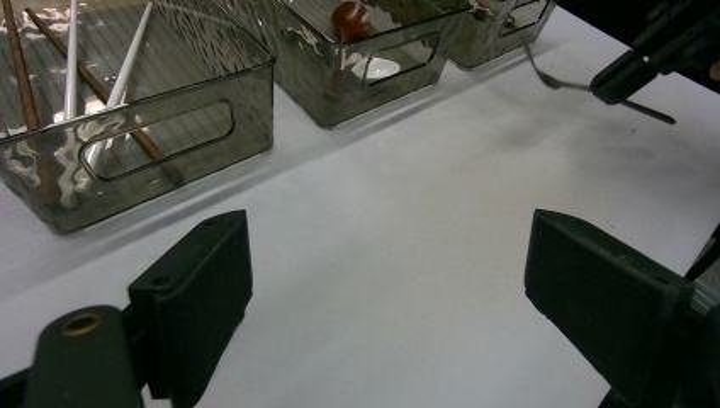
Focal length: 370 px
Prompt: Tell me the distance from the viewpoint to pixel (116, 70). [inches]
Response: 12.0 in

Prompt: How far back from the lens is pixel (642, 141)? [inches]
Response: 14.8 in

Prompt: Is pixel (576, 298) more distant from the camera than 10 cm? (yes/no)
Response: No

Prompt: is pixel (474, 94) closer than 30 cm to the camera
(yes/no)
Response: No

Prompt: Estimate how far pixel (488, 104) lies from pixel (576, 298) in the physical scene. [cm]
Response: 32.4 cm

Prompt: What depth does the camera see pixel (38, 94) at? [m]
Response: 0.276 m

